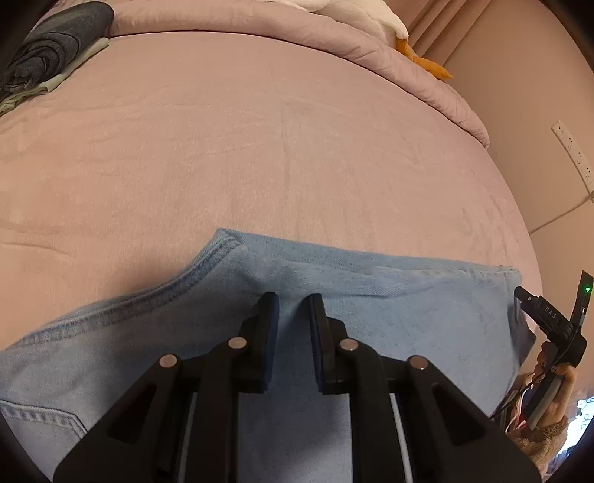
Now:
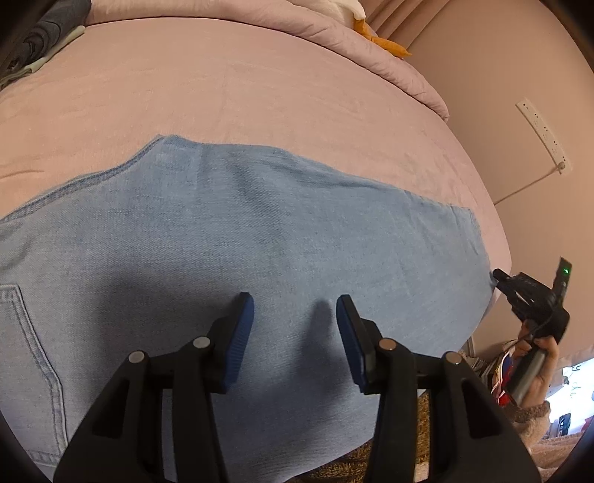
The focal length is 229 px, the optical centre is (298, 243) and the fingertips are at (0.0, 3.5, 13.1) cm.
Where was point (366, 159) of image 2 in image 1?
[432, 231]
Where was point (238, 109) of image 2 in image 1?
[305, 174]
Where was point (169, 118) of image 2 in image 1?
[225, 190]
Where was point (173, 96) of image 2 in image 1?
[222, 151]
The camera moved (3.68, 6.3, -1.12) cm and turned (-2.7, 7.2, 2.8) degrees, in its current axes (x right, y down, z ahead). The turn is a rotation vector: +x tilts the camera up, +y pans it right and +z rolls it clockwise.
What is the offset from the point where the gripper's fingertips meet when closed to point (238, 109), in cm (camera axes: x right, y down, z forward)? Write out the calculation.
Match in image 1: (305, 174)
Lens distortion: too large to triangulate
Depth ≈ 17.9 cm
Right of the camera ≈ -5.5 cm
Down from the camera ≈ -12.4 cm
From the fingertips = (right, down, depth) - fingertips = (-5.5, -12.4, 17.9) - (0.0, 3.5, 13.1) = (-5.5, -15.9, 4.8) cm
Would closing now pinch that exact spot? no
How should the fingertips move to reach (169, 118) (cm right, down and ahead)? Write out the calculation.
Match in image 1: (225, 190)
Lens distortion: too large to triangulate
Depth ≈ 14.2 cm
Right of the camera ≈ -10.3 cm
Down from the camera ≈ -10.0 cm
From the fingertips = (right, down, depth) - fingertips = (-10.3, -10.0, 14.2) - (0.0, 3.5, 13.1) = (-10.3, -13.5, 1.1) cm
Would closing now pinch that exact spot? no
